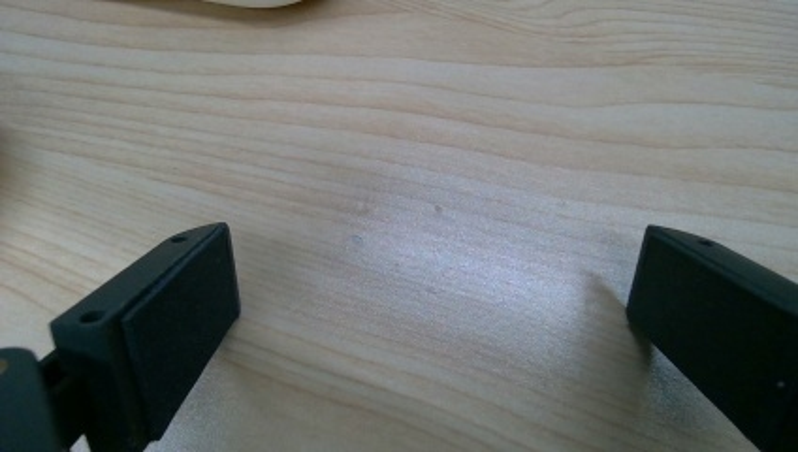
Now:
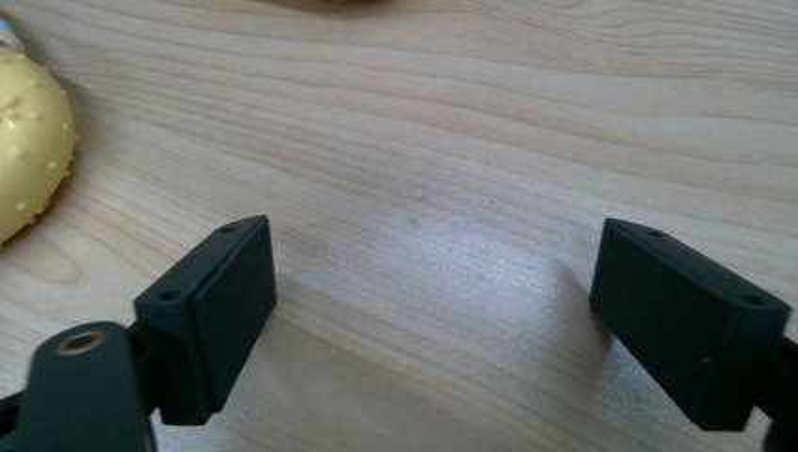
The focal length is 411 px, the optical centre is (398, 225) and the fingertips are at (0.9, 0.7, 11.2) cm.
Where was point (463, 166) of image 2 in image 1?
[407, 174]
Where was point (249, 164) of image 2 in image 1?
[177, 190]
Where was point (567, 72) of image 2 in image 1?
[509, 67]
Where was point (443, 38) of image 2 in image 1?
[379, 40]
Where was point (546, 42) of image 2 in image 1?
[486, 37]
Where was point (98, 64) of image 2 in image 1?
[7, 93]
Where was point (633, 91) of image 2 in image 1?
[578, 82]
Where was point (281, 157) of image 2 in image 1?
[212, 179]
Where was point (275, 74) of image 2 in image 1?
[204, 90]
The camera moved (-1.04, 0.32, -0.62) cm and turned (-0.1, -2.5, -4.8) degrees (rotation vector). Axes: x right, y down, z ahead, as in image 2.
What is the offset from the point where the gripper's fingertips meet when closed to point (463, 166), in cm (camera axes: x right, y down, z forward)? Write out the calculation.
Same point in image 1: (407, 174)
Lens distortion: small
Without the rotation = (407, 174) rotated by (0.1, 2.5, 4.8) degrees = (429, 175)
Parallax in x = 429 - 463 = -34 px
Pixels from centre = 429 - 398 = 31 px
Depth = (focal length * move right - pixels from centre * move ahead) / parallax = (411 * (-1.04) - 31 * (-0.62)) / (-34) = (-427.44 - (-19.22)) / (-34) = -408.22 / (-34) = 12.0 cm
Right of the camera = (x - centre x) * depth / focal length = (463 - 398) * 12.0 / 411 = 1.9 cm
Down from the camera = (y - centre y) * depth / focal length = (166 - 225) * 12.0 / 411 = -1.7 cm
From the fingertips = (right, down, depth) - fingertips = (1.9, -1.7, 12.0) - (0.9, 0.7, 11.2) = (1.0, -2.4, 0.8) cm
Between the fingers? no
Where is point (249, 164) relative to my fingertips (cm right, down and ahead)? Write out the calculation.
Same point in image 1: (177, 190)
Lens distortion: small
Without the rotation = (177, 190) rotated by (0.1, 2.5, 4.8) degrees = (203, 173)
Parallax in x = 203 - 249 = -46 px
Pixels from centre = 203 - 398 = -195 px
Depth = (focal length * move right - pixels from centre * move ahead) / parallax = (411 * (-1.04) - (-195) * (-0.62)) / (-46) = (-427.44 - 120.9) / (-46) = -548.34 / (-46) = 11.9 cm
Right of the camera = (x - centre x) * depth / focal length = (249 - 398) * 11.9 / 411 = -4.3 cm
Down from the camera = (y - centre y) * depth / focal length = (164 - 225) * 11.9 / 411 = -1.8 cm
From the fingertips = (right, down, depth) - fingertips = (-4.3, -1.8, 11.9) - (0.9, 0.7, 11.2) = (-5.2, -2.5, 0.7) cm
Between the fingers? no
